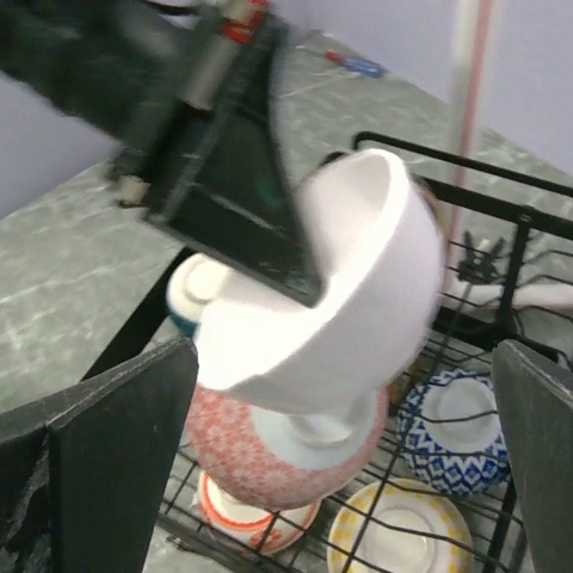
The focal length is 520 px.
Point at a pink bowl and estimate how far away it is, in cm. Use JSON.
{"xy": [275, 484], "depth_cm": 25.1}
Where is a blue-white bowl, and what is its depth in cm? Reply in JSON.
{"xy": [454, 396], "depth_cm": 45.4}
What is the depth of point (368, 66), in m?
0.83
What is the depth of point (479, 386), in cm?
46.5
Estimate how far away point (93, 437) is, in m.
0.09
